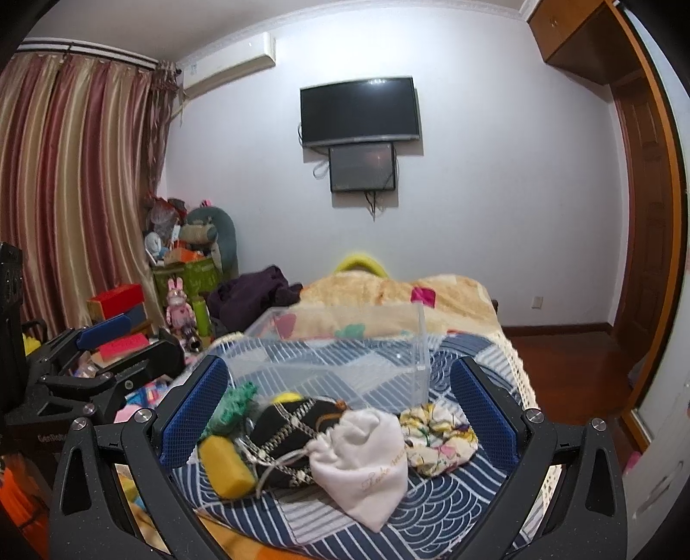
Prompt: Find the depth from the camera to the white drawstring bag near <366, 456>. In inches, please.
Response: 7.4 in

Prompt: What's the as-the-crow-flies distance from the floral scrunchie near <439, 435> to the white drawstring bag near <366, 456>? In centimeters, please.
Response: 8.8 cm

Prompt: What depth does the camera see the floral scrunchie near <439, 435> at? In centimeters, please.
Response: 22.4 cm

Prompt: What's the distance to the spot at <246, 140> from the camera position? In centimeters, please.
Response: 164.4 cm

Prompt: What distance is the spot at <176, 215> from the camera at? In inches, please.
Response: 68.9 in

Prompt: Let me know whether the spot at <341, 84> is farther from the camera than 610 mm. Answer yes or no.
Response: yes

